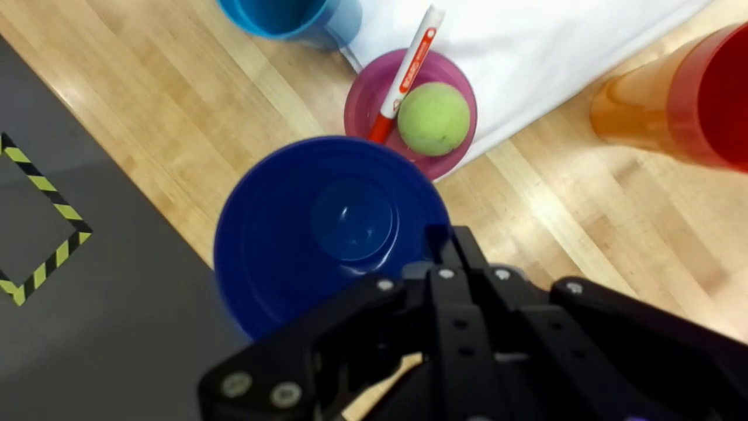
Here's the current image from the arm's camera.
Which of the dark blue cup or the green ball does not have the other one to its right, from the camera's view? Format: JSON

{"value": "the green ball"}

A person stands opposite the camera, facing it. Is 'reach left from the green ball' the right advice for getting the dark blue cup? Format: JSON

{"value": "no"}

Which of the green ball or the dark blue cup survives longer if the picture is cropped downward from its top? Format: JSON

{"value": "the dark blue cup"}

